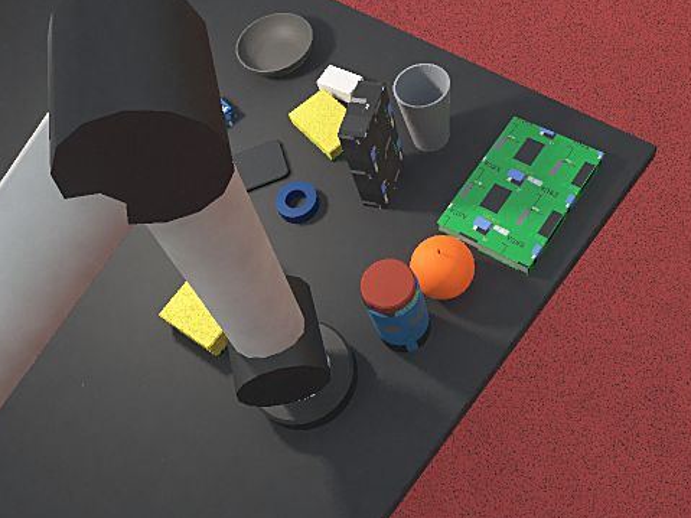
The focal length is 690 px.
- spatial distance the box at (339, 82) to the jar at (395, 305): 46.8 cm
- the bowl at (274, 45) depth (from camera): 119.3 cm
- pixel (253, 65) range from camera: 116.9 cm
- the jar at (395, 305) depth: 76.2 cm
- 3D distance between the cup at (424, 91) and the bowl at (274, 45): 33.1 cm
